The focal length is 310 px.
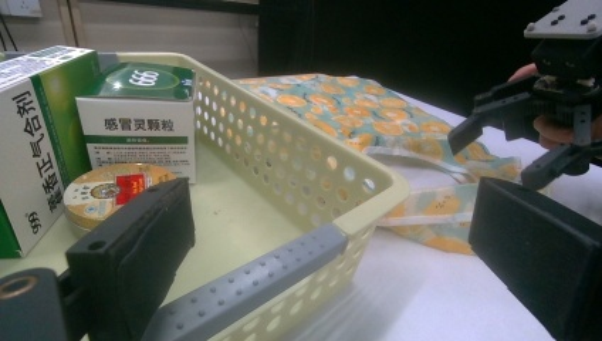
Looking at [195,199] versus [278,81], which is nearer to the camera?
[195,199]

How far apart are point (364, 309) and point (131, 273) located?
161 mm

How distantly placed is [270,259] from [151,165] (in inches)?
6.90

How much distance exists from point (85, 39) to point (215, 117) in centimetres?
131.3

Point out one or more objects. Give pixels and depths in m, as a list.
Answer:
- tall box (33,134): 0.179 m

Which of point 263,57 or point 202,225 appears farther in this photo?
point 263,57

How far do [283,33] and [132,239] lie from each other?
1.534 meters

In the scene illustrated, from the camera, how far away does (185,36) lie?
1.478 metres

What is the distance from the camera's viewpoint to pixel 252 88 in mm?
507

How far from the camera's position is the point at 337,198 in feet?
0.668

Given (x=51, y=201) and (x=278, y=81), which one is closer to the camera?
(x=51, y=201)

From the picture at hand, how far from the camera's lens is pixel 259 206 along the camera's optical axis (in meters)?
0.258

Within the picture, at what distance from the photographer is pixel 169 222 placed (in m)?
0.083

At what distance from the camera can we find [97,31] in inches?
49.06

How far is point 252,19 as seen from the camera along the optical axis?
1651 mm

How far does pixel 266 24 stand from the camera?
1528 millimetres

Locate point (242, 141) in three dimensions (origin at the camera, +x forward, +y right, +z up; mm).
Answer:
(271, -51, 25)

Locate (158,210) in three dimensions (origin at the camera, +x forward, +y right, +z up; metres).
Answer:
(0.079, -0.036, -0.011)
